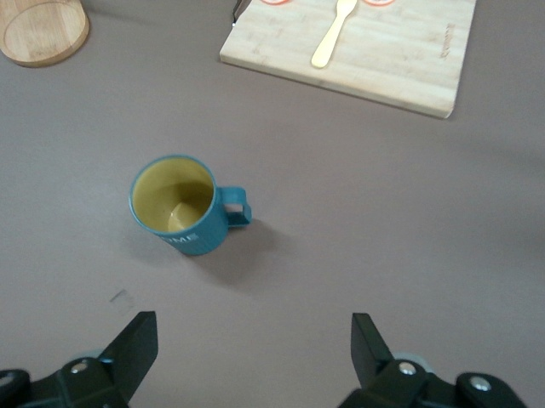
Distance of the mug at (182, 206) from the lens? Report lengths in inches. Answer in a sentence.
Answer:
The mug at (182, 206) lies at roughly 15.4 in from the camera.
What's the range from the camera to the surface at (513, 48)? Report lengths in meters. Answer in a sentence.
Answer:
Along the camera's viewing axis, the surface at (513, 48) is 0.474 m out.
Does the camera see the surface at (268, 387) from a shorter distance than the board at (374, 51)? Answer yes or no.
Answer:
yes
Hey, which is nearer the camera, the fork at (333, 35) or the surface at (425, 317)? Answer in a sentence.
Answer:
Depth-wise, of the fork at (333, 35) and the surface at (425, 317), the nearer is the surface at (425, 317).
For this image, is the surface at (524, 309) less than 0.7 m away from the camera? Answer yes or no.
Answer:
yes
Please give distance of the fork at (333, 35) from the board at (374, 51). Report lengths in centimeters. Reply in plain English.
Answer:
Straight-line distance, the fork at (333, 35) to the board at (374, 51): 6.3 cm.
